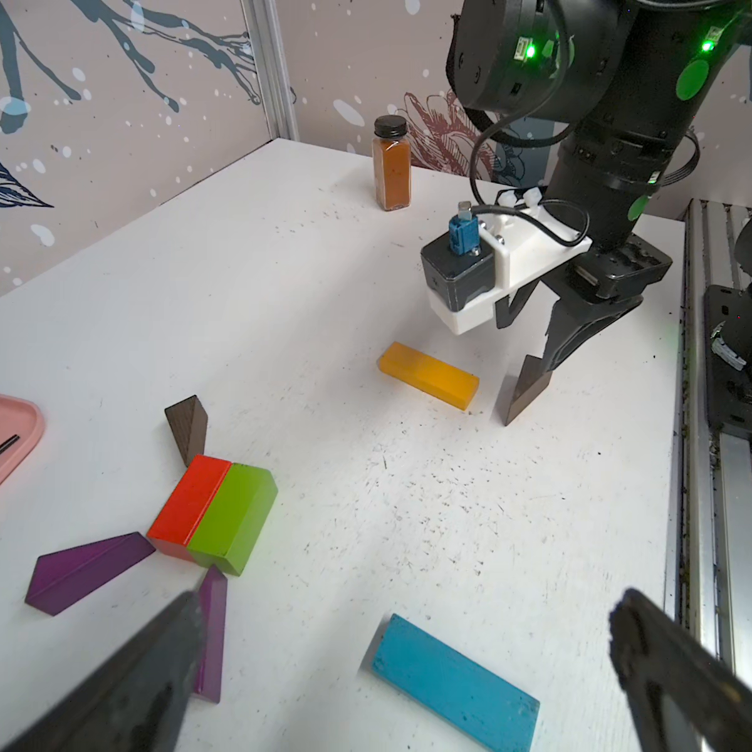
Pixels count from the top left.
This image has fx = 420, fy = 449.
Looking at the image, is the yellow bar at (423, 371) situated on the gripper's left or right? right
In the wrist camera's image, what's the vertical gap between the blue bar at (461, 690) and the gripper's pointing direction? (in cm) down: 16.2
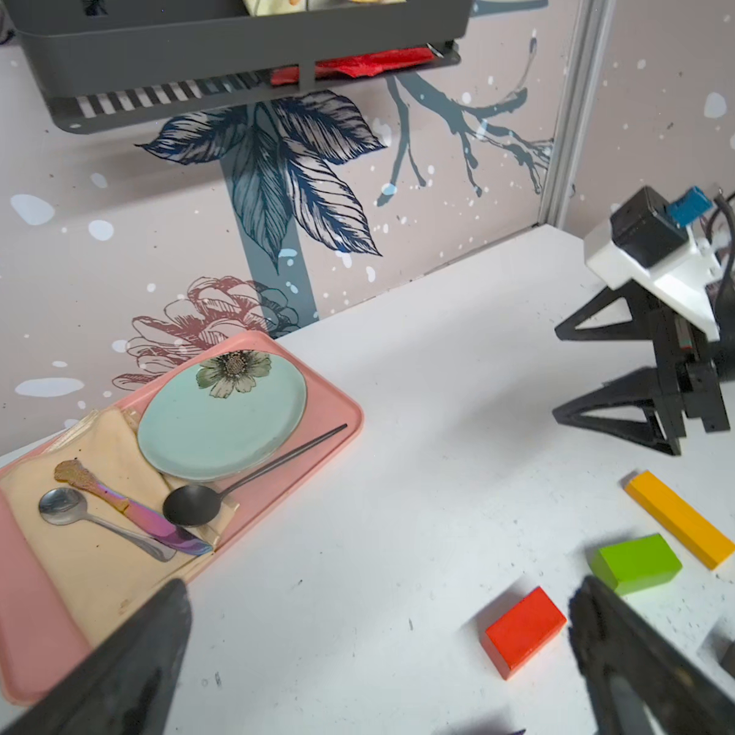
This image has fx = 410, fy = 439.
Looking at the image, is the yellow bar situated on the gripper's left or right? right
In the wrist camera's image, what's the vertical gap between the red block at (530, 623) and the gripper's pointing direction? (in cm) down: 22.9
